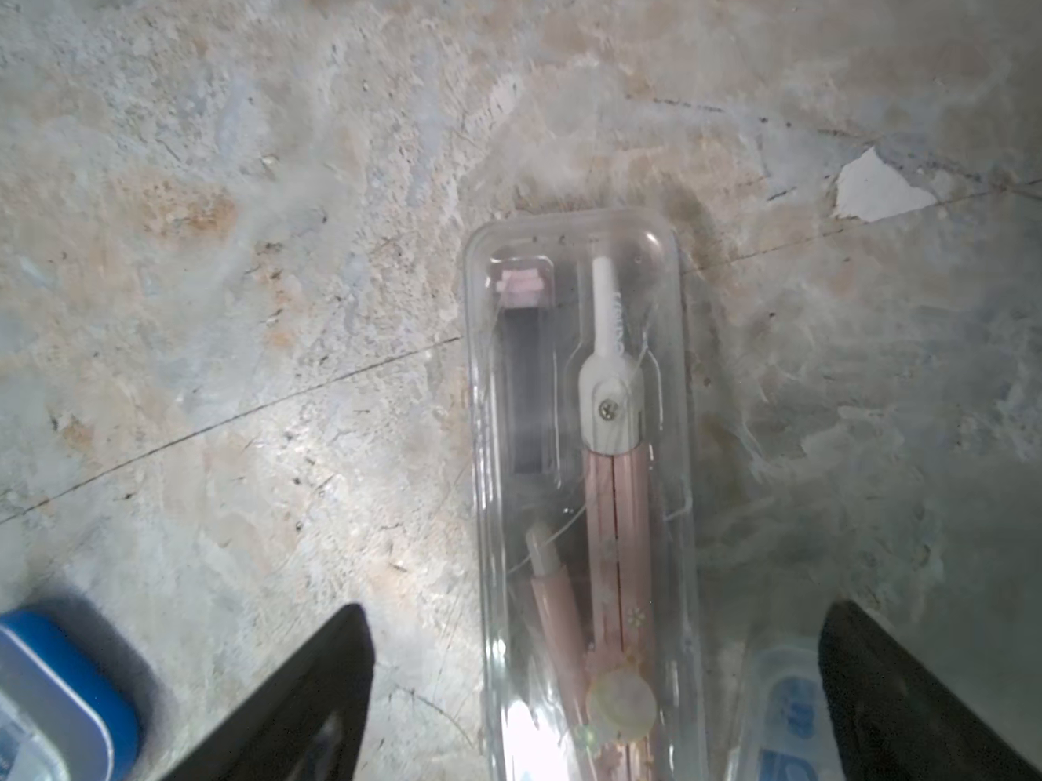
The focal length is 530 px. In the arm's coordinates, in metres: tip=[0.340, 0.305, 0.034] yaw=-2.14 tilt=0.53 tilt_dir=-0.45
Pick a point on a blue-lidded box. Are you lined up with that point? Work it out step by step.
Blue-lidded box: pixel (4, 728)
Spot straight below the gripper: (596, 574)
Error right in the image ≈ -0.130 m
Error up in the image ≈ -0.029 m
Image right, in the arm's axes = (cos(yaw), sin(yaw)) = (cos(-2.14), sin(-2.14)) = (-0.539, -0.842)
Image up, in the arm's axes = (-sin(yaw), cos(yaw)) = (0.842, -0.539)
Move = error right · image right + error up · image up = -0.130 · (-0.539, -0.842) + (-0.029) · (0.842, -0.539) = (0.046, 0.125) m
Goal = tip + move = (0.340, 0.305) + (0.046, 0.125) = (0.386, 0.430) m
Distance to move = √(0.046² + 0.125²) = 0.133 m
Lined up (within 0.02 m)? 0.133 ≥ 0.02, so no
